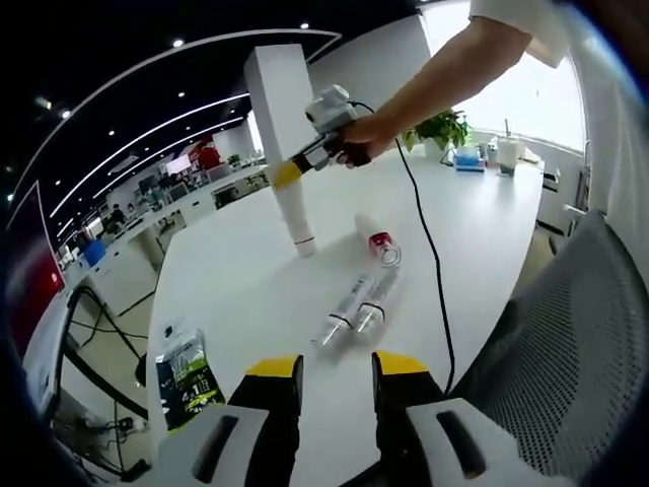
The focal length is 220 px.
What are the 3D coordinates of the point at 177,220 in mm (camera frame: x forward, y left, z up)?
(3490, 3196, 719)

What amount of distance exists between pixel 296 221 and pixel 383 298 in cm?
20.9

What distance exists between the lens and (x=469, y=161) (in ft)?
2.311

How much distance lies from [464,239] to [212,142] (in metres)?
5.784

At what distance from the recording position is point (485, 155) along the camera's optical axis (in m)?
0.774

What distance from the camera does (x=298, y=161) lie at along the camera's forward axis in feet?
1.064

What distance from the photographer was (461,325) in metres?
0.209

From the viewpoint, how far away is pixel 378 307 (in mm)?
244

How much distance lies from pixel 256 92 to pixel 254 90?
68 mm

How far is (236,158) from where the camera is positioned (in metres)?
4.064

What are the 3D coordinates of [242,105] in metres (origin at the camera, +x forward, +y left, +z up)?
(3.879, 2.206, 3.641)

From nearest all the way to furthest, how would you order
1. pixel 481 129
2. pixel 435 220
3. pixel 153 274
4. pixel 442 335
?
pixel 442 335
pixel 435 220
pixel 481 129
pixel 153 274

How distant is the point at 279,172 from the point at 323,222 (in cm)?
19.7

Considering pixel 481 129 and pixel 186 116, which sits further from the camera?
pixel 186 116

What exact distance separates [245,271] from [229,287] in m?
0.049

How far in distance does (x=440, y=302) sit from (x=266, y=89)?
9.486 feet

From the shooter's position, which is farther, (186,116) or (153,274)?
(186,116)

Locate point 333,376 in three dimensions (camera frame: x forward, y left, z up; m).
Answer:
(0.195, 0.001, -0.124)

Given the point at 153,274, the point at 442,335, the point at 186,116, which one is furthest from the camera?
the point at 186,116

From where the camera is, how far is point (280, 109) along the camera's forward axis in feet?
7.171

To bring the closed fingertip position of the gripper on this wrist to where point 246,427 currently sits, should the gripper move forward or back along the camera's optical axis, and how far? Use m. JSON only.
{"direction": "back", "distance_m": 0.076}

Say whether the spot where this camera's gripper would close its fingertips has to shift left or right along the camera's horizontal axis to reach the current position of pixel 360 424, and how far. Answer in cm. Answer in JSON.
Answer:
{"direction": "right", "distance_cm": 2.6}

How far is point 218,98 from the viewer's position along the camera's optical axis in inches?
121.66

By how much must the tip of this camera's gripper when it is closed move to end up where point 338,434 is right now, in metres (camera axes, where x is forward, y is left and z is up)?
(0.017, -0.006, -0.108)

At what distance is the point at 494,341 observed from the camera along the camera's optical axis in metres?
0.177

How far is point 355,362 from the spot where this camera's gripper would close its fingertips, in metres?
0.104

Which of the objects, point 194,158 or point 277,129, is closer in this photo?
point 277,129
